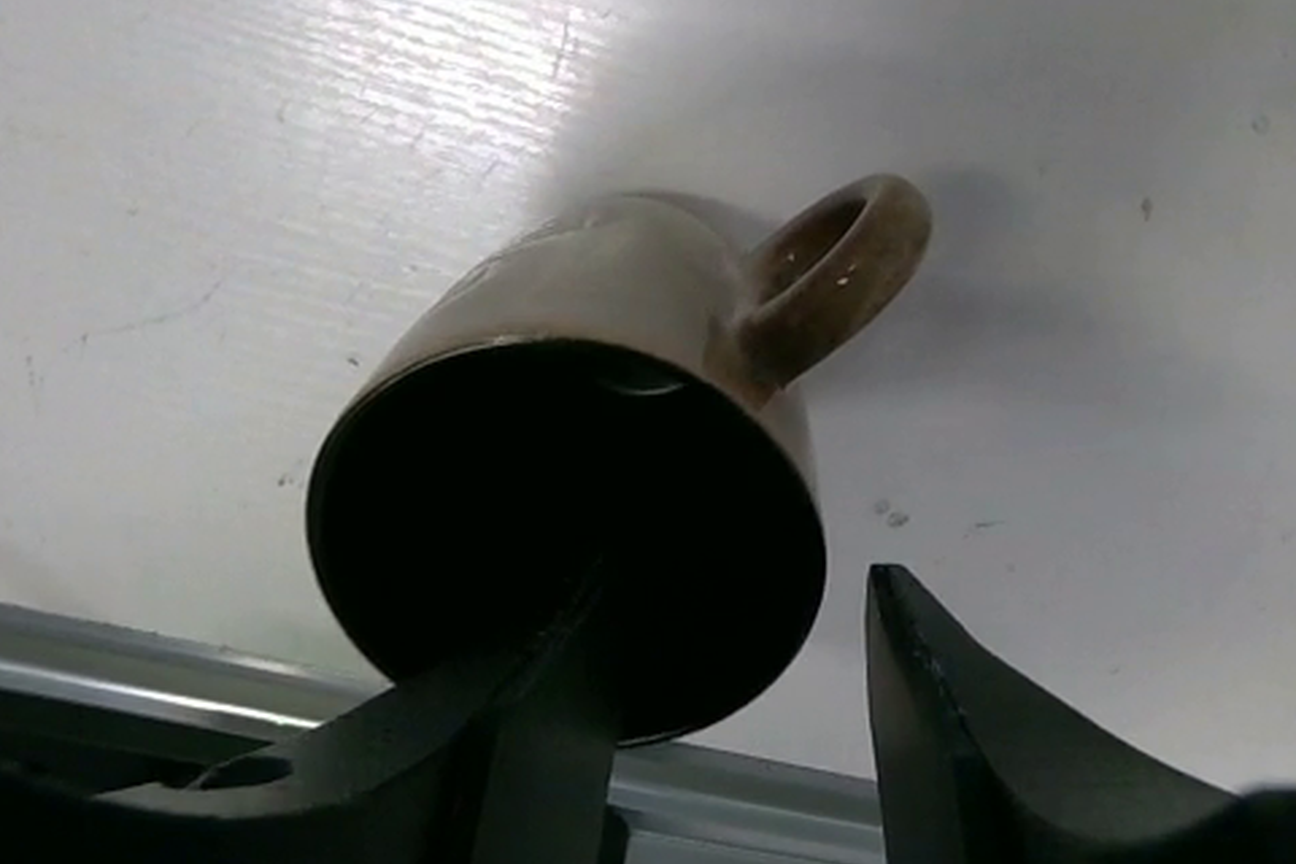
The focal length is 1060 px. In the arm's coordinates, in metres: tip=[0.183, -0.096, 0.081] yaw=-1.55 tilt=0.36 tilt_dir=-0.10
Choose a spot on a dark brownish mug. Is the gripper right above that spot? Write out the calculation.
Dark brownish mug: at (589, 406)
Spot straight below the gripper: (745, 580)
Offset right in the picture ≈ -0.030 m
Offset up in the picture ≈ -0.005 m (measured parallel to the ground, though from here the point appears above the landing spot)
Picture right, in the arm's axes = (cos(yaw), sin(yaw)) = (cos(-1.55), sin(-1.55)) = (0.021, -1.000)
Picture up, in the arm's axes = (-sin(yaw), cos(yaw)) = (1.000, 0.021)
Move = offset right × picture right + offset up × picture up = -0.030 × (0.021, -1.000) + (-0.005) × (1.000, 0.021) = (-0.006, 0.030) m
Target = tip + move = (0.183, -0.096) + (-0.006, 0.030) = (0.177, -0.066) m
Length of the move = √((-0.006)² + 0.030²) = 0.031 m
Lined up (within 0.02 m)? 0.031 ≥ 0.02, so no
